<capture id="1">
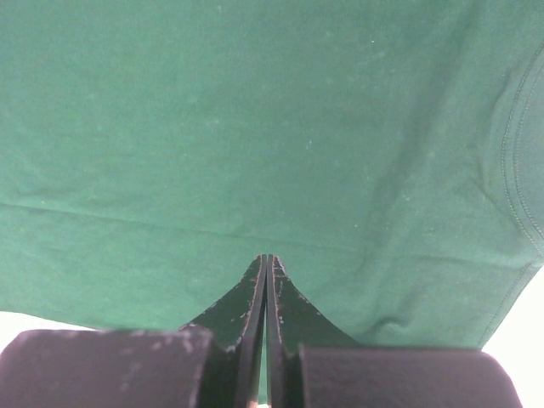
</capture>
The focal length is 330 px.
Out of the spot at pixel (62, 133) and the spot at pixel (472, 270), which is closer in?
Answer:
spot at pixel (472, 270)
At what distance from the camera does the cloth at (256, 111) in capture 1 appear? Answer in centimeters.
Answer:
27
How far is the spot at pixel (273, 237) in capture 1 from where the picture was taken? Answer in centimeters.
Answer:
30
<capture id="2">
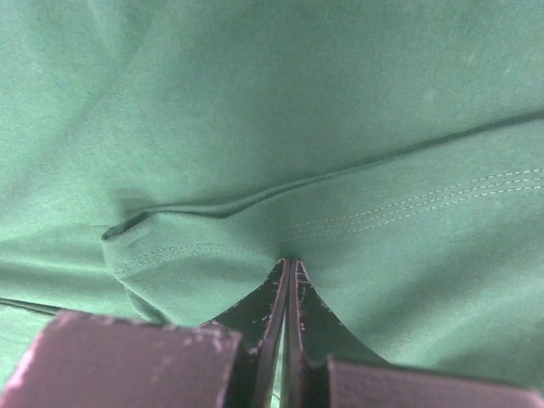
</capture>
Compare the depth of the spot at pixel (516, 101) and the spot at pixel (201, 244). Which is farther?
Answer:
spot at pixel (201, 244)
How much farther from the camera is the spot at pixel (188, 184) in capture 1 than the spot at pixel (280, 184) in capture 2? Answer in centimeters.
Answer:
16
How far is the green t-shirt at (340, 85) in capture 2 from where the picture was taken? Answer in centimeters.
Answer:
12
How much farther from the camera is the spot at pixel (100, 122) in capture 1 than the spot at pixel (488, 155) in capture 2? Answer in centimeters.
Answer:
18
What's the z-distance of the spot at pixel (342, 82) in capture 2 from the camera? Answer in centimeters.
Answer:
12
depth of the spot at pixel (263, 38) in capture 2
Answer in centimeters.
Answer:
11
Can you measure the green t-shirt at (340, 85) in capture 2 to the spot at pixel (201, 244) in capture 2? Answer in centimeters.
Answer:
10
